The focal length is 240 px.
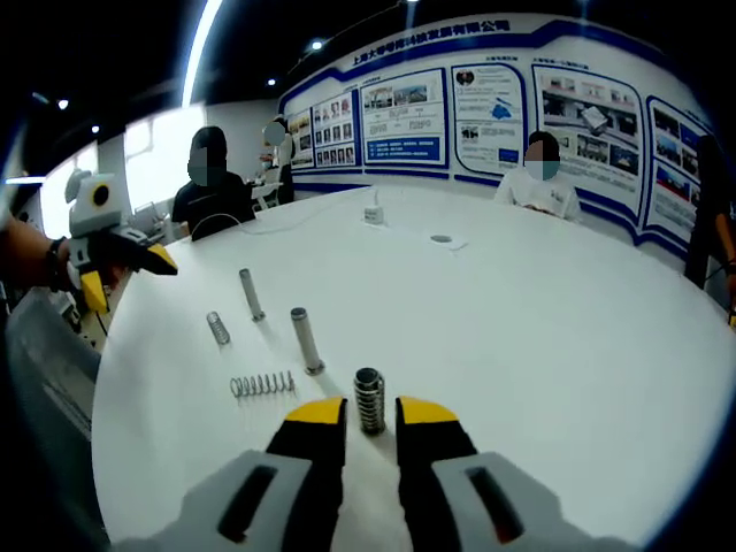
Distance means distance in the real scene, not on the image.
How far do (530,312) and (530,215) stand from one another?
1.980 ft

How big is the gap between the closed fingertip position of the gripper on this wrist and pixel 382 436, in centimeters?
3.7

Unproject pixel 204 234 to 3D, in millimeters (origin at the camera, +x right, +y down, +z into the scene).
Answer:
(-517, -154, 605)

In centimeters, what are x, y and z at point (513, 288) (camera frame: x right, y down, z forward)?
(18.5, 0.5, 27.8)

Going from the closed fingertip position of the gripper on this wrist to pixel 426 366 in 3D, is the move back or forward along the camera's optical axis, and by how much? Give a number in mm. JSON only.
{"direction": "forward", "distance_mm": 59}

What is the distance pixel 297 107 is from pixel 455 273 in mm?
4563

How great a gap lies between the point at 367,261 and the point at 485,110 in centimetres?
207.5

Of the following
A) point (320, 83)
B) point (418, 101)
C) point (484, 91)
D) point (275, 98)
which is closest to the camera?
point (484, 91)

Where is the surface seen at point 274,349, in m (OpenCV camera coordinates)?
(-0.091, 0.061, 0.208)

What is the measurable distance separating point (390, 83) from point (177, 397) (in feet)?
9.759

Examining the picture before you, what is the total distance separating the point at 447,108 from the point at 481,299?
2.278m

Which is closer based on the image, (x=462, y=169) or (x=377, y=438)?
(x=377, y=438)

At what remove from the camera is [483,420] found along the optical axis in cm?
13.5

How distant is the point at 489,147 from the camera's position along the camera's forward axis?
5.451 feet

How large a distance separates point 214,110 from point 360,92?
2.985m

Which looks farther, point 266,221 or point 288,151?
point 288,151

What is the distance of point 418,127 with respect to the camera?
6.736 feet

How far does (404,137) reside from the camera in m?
2.227

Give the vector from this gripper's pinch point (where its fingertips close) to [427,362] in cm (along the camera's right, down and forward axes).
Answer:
(4.1, 0.3, 6.3)

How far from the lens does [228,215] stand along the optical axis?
60.8 centimetres

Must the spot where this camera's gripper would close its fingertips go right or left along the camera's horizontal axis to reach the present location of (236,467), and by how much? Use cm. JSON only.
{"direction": "left", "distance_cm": 4.1}

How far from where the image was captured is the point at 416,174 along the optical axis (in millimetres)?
2346

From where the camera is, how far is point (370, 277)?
1.049 ft

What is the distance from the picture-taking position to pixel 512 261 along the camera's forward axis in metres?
0.346

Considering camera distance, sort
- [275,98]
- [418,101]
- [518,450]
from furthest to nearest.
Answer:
[275,98] > [418,101] > [518,450]

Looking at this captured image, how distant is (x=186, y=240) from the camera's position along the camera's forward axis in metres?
0.607

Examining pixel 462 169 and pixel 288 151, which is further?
pixel 288 151
